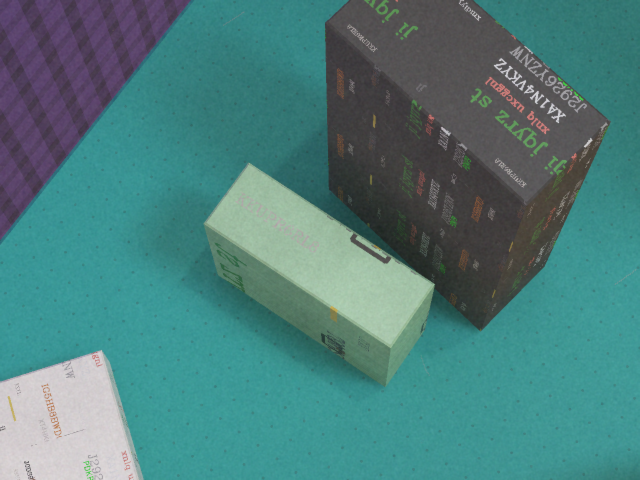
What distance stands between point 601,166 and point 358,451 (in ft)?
0.512

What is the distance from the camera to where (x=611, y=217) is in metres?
0.673

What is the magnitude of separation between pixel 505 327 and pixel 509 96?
17.6 cm

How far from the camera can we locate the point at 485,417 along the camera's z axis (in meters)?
0.651

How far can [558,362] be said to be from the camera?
657 millimetres

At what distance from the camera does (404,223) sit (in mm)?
624

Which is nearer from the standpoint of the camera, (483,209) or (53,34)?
(483,209)

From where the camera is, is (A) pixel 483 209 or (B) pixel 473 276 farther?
(B) pixel 473 276

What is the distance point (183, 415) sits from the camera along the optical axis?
653 mm

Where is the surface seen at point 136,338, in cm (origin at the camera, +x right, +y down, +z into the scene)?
(-7.4, 4.0, 66.1)

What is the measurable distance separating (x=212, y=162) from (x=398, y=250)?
0.087 m

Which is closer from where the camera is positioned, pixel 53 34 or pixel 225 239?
pixel 225 239

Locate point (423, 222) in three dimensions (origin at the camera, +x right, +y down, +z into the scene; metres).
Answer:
(0.038, -0.006, 0.601)

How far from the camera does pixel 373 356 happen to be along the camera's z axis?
61.5 centimetres

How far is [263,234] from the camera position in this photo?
595 mm

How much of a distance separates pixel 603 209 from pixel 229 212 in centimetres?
16.8

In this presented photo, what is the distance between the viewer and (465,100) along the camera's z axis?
50.5 centimetres
